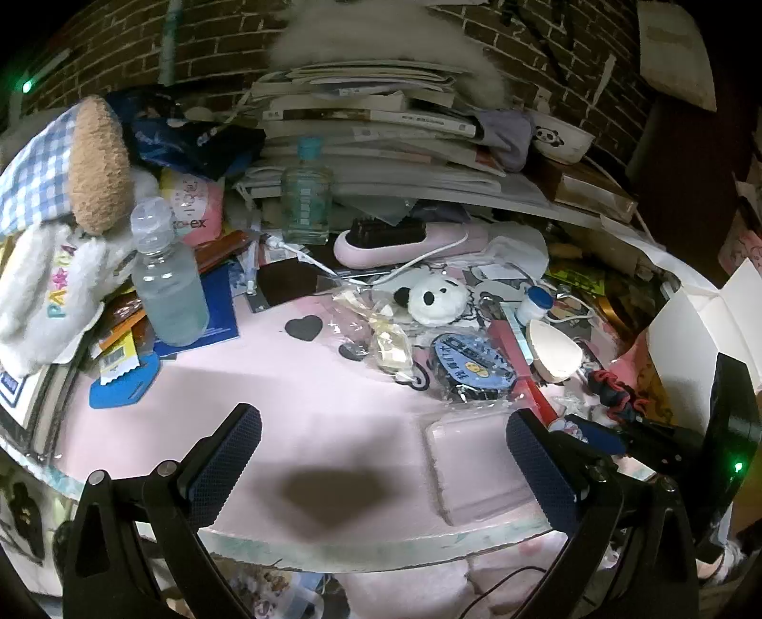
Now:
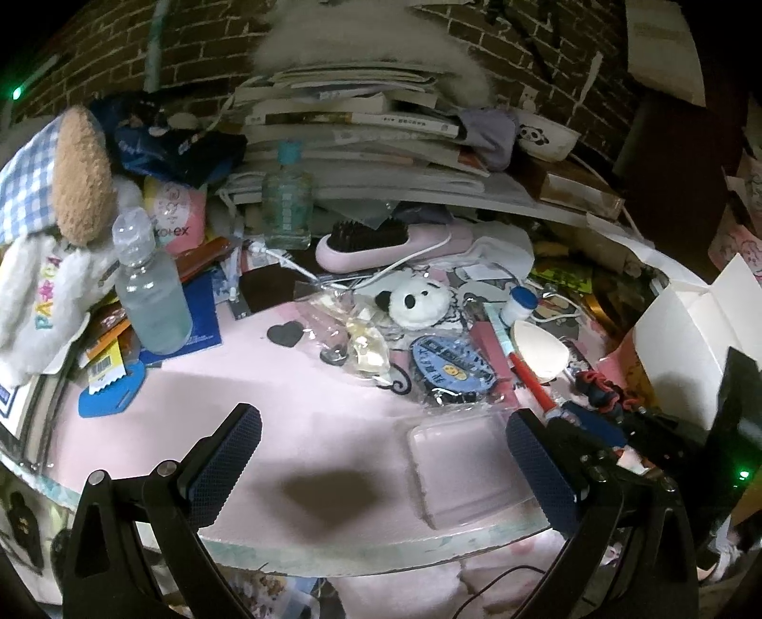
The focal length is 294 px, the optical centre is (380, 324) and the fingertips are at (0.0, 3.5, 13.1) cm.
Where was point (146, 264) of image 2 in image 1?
[165, 254]
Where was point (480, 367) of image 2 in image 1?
[500, 365]
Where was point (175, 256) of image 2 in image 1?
[193, 248]
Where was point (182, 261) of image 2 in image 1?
[200, 253]
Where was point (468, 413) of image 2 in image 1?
[489, 410]
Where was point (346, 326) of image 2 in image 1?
[369, 321]
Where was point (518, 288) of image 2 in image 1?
[534, 288]
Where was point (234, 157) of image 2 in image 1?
[252, 151]
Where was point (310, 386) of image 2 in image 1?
[329, 381]
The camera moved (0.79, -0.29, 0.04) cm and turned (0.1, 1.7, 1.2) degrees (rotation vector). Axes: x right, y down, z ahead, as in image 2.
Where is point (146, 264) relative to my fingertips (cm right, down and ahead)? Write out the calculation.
In image 1: (165, 254)
Lens distortion: too large to triangulate
Depth ≈ 13.6 cm
Right of the camera ≈ -14.5 cm
Down from the camera ≈ -3.8 cm
From the fingertips = (right, down, depth) − fingertips = (-14.5, -3.8, 13.6) − (0.0, 3.5, 13.1) = (-14.5, -7.3, 0.5) cm
Between the fingers? no
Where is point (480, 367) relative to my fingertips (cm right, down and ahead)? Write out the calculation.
In image 1: (500, 365)
Lens distortion: small
With the camera's turn undone = (500, 365) rotated by (-0.1, -1.7, -1.2) degrees = (491, 363)
Shift in x = 491 − 480 = 11 px
Pixels from centre = 491 − 380 = 111 px
Depth = (focal length × move right − pixels from centre × move ahead) ÷ shift = (294 × 0.79 − 111 × 0.04) ÷ 11 = (232.26 − 4.44) ÷ 11 = 227.82 ÷ 11 = 20.7 cm
Right of the camera ≈ 7.4 cm
Down from the camera ≈ 3.1 cm
From the fingertips = (right, down, depth) − fingertips = (7.4, 3.1, 20.7) − (0.0, 3.5, 13.1) = (7.4, -0.4, 7.6) cm
Between the fingers? no
